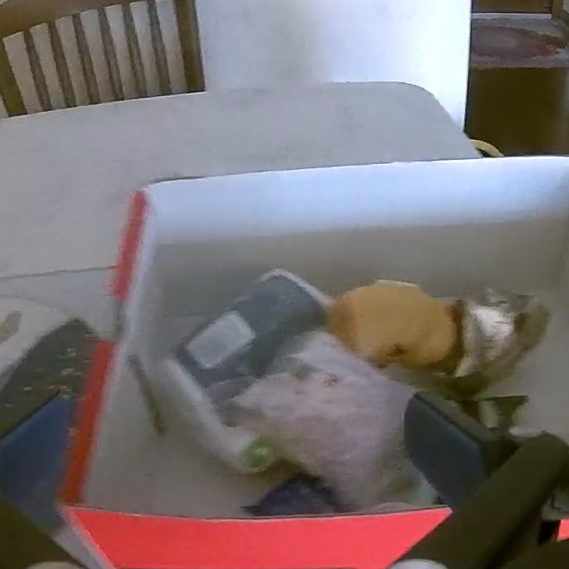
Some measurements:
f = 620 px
distance camera to the yellow bun near (383, 324) - 31cm
true width of the yellow bun near (383, 324) - 4cm
